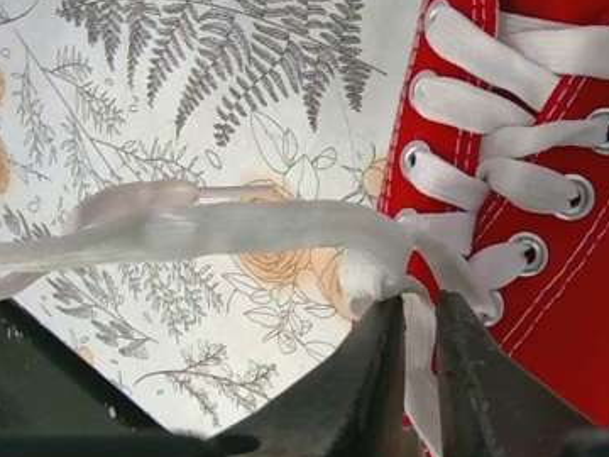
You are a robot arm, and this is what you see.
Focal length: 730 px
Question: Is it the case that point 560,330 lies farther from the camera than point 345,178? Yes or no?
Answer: no

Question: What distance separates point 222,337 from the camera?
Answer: around 0.300 m

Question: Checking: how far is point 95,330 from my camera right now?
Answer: around 0.352 m

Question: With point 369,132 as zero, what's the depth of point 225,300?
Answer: around 0.058 m

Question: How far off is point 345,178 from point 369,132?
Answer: around 0.019 m

